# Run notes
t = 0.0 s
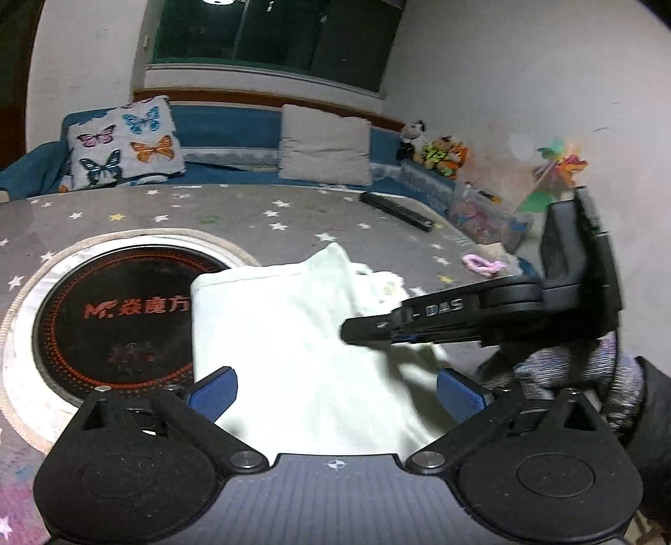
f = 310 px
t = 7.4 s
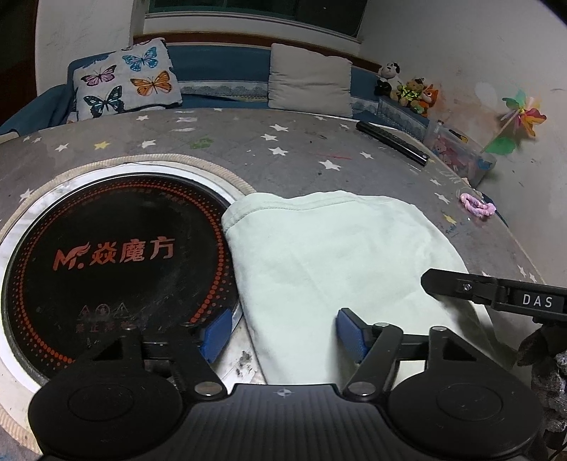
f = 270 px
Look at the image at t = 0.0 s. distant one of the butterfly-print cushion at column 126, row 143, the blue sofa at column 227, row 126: the blue sofa
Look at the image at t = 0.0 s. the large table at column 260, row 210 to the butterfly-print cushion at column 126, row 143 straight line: 1.3 m
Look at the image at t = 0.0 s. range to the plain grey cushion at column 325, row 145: 1.7 m
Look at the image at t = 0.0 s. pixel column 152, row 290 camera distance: 0.3 m
